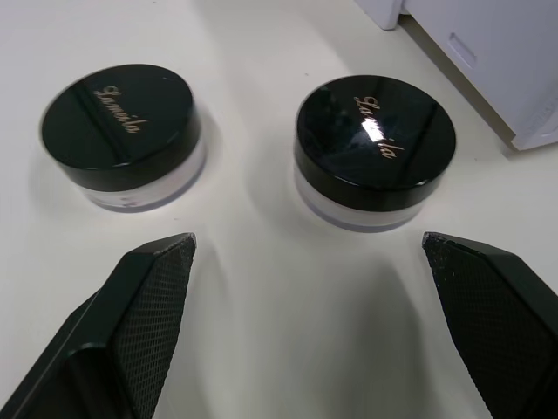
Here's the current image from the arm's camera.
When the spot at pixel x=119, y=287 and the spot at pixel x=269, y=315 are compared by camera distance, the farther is the spot at pixel x=269, y=315.
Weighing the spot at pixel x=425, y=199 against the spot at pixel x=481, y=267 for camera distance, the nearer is the spot at pixel x=481, y=267.
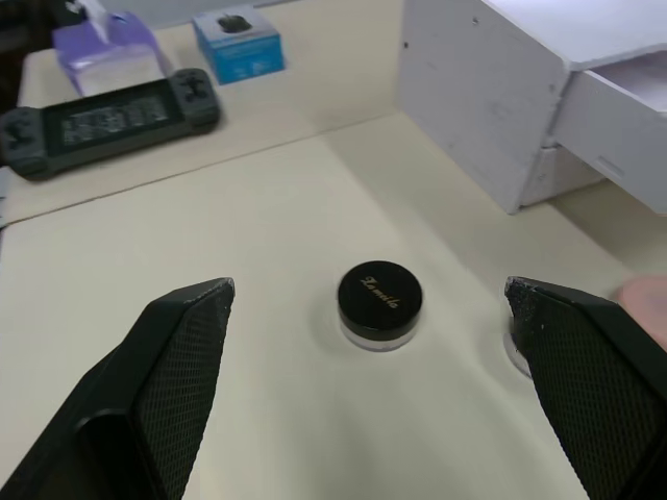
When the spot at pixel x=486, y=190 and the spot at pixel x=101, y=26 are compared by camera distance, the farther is the spot at pixel x=101, y=26.
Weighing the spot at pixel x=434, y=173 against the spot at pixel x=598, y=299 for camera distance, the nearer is the spot at pixel x=598, y=299.
